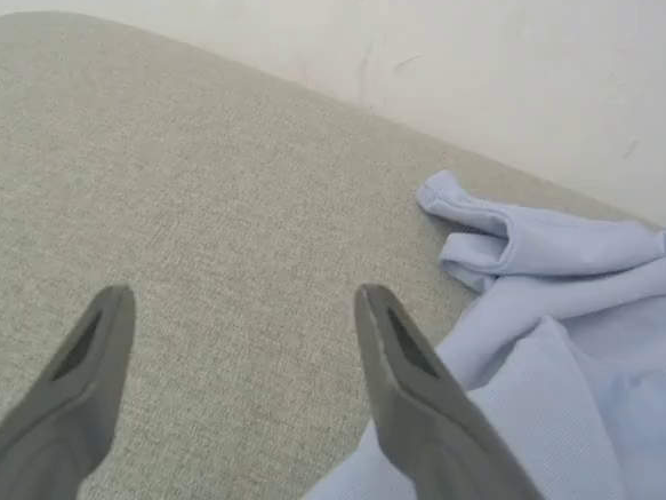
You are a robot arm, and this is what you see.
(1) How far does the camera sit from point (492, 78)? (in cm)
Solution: 54.2
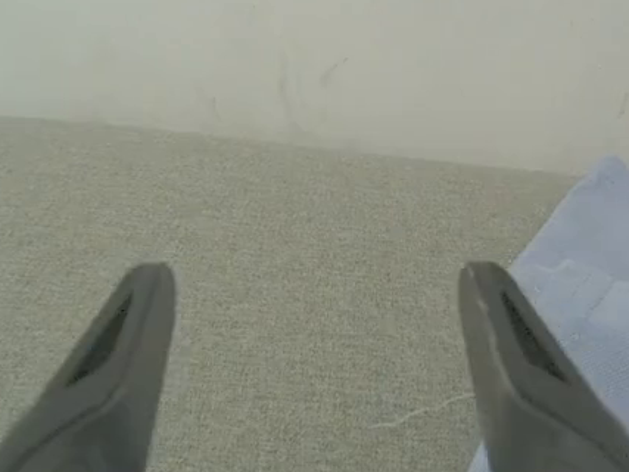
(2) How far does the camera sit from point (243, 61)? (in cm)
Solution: 55.8
